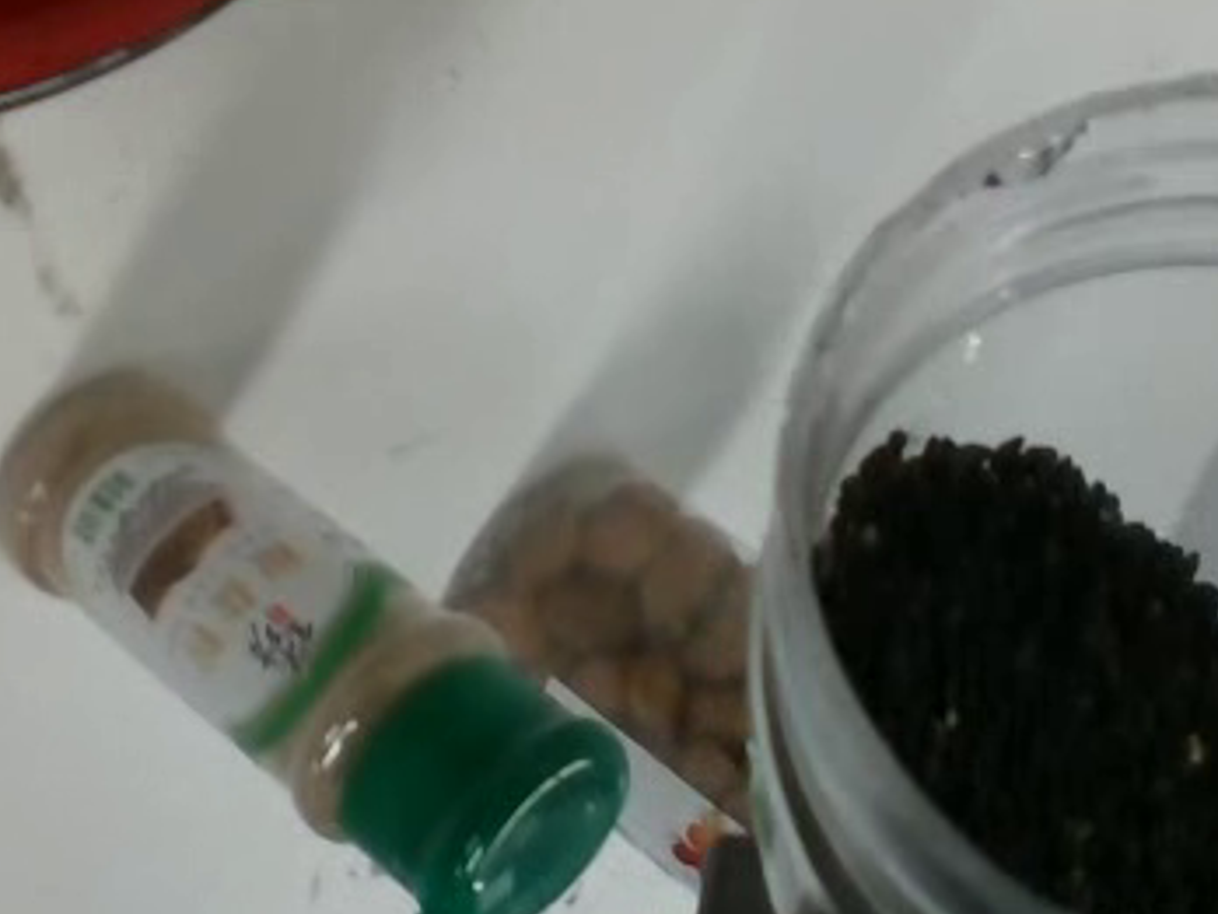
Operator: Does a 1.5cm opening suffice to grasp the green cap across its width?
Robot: No.
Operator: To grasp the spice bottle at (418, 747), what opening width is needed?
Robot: Approx. 3.3cm.
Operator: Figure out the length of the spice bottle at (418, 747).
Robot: Approx. 10.9cm.
